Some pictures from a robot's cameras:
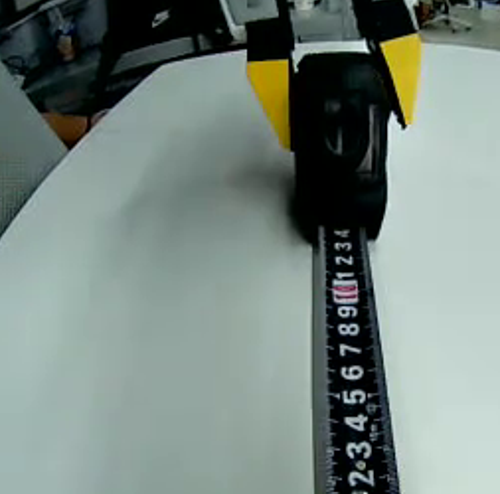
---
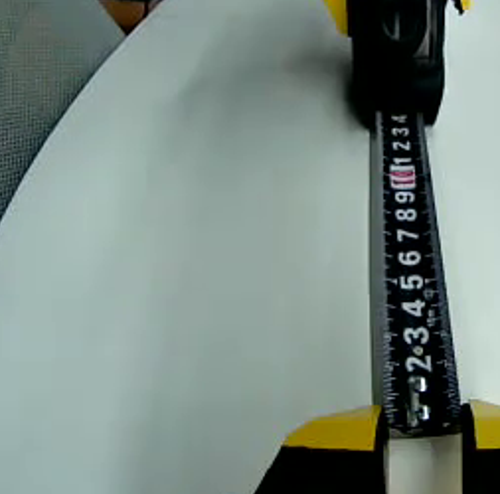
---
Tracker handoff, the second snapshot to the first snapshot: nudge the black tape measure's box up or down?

Down.

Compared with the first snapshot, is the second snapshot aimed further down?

Yes.

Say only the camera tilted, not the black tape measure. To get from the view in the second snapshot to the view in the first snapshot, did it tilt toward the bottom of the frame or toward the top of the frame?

Toward the top of the frame.

